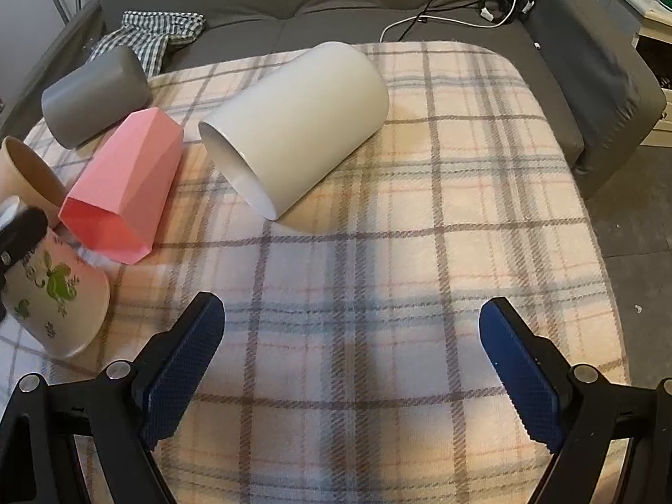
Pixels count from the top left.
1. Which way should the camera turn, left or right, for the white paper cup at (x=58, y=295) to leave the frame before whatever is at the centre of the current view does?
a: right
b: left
a
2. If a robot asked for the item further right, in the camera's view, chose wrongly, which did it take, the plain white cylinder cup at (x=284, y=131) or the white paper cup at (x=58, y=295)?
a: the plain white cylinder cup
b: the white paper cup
b
